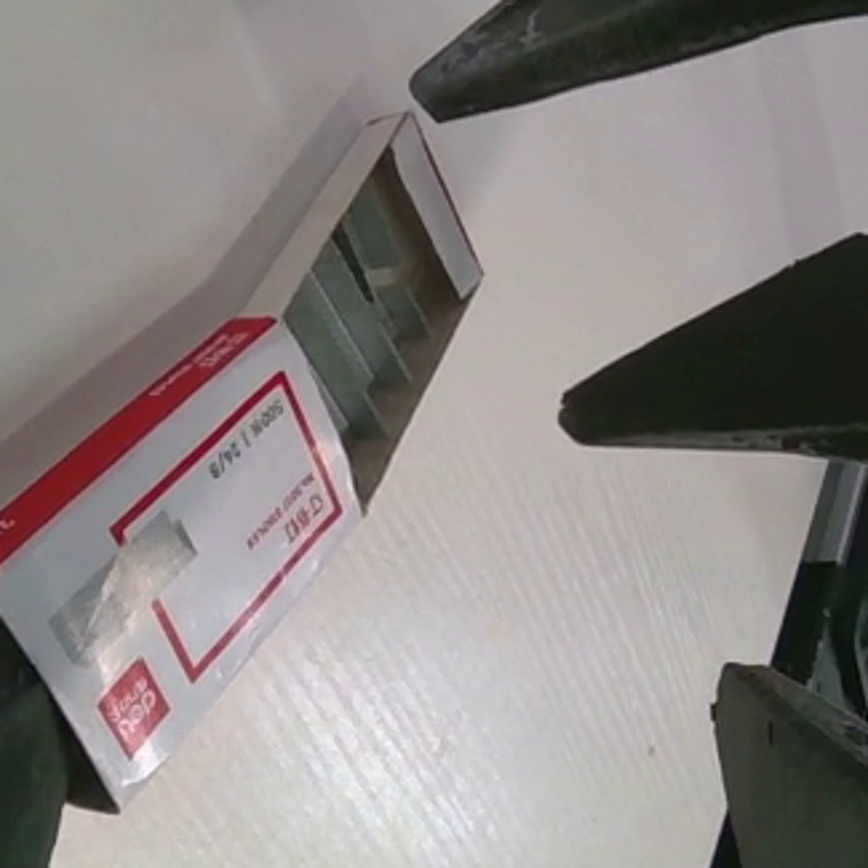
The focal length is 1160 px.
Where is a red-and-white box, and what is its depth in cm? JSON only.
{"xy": [158, 548], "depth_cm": 15.6}
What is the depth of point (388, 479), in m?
0.224
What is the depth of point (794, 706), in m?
0.124
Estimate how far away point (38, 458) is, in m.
0.155
